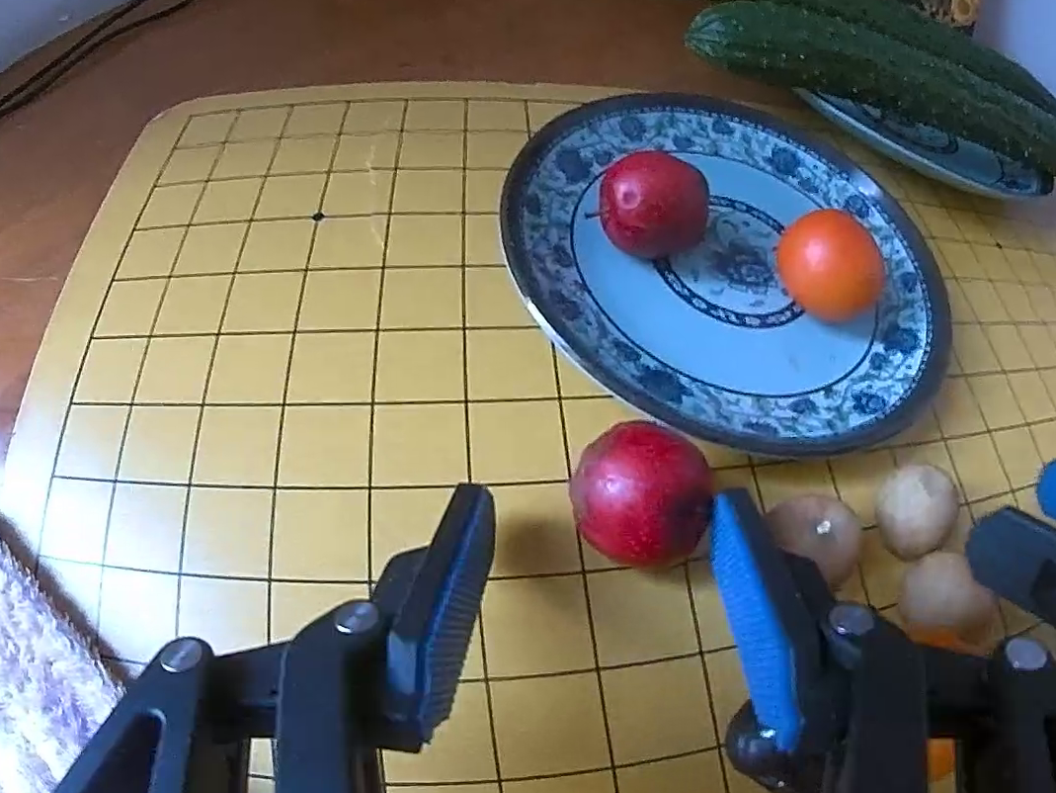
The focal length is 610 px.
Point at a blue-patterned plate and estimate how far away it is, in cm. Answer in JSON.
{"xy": [697, 337], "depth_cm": 16.6}
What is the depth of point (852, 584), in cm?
13.5
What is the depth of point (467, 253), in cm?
17.6
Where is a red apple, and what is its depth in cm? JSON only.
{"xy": [642, 489], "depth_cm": 11.1}
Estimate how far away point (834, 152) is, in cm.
21.7
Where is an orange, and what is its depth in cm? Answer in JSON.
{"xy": [829, 262], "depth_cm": 16.0}
